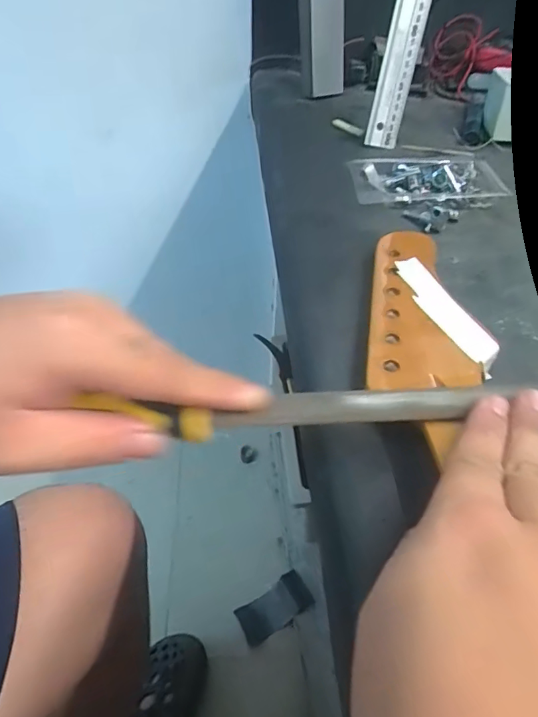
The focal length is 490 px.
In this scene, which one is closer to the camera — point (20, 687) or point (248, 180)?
point (20, 687)

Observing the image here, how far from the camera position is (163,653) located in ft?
2.662

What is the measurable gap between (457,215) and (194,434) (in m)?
0.329

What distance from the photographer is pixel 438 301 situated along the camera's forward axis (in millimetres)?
324

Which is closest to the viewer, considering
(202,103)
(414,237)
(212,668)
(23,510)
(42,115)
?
(414,237)

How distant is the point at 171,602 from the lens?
0.903 meters

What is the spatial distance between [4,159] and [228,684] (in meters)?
1.451

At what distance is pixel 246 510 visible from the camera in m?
1.056

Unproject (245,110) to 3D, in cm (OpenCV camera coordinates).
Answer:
(-3.8, -40.1, 79.1)

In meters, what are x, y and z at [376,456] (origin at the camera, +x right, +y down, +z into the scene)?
(0.057, 0.051, 0.256)

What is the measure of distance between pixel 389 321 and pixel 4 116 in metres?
1.480

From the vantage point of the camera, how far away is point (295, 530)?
1.040 metres

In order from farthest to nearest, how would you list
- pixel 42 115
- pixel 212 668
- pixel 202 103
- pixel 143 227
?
pixel 42 115, pixel 143 227, pixel 212 668, pixel 202 103

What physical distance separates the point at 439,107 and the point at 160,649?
93.5 cm

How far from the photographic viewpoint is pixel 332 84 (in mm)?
649

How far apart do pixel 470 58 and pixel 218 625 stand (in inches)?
39.16

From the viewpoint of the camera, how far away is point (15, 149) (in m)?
1.399

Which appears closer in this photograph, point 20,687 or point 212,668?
point 20,687

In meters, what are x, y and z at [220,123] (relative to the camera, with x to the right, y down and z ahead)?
(-0.080, -0.384, 0.800)

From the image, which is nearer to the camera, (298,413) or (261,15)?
(298,413)

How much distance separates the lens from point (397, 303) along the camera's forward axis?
12.83 inches

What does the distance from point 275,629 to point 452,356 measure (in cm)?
77.4

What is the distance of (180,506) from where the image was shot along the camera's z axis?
1.044 m
